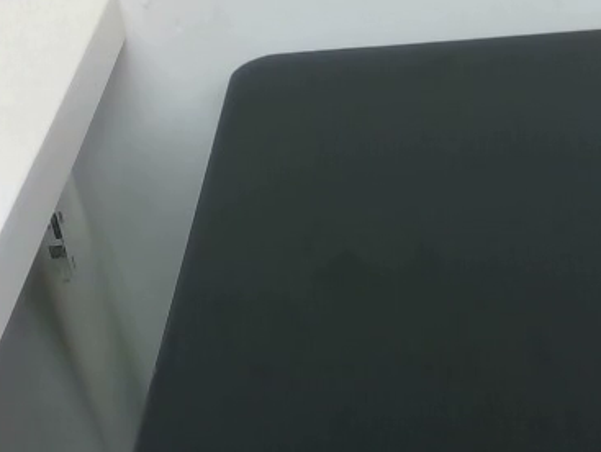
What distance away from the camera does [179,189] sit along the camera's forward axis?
0.73 metres

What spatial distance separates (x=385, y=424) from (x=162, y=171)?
1.238ft

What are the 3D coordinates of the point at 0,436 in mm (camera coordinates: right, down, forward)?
(-256, 180, 843)

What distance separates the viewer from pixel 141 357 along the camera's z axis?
83.7cm

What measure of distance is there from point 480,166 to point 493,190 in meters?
0.02

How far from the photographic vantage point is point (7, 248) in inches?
18.73

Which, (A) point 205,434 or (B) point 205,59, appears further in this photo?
(B) point 205,59

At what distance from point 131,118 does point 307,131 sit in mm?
168

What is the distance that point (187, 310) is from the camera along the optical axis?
0.46 meters

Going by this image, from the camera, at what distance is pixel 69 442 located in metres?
0.84

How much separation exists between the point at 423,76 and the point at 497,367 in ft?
0.86

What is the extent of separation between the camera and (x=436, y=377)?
409mm

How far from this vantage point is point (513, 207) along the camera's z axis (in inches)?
19.72

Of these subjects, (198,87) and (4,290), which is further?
(198,87)

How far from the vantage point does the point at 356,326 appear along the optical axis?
1.436 feet

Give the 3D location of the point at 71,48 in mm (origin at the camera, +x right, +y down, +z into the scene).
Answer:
(-140, -108, 620)

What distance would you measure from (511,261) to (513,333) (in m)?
0.05

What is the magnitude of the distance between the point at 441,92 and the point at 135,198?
0.25 metres

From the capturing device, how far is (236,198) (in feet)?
1.75

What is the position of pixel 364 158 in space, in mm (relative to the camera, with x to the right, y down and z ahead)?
(35, -37, 553)

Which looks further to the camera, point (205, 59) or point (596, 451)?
point (205, 59)
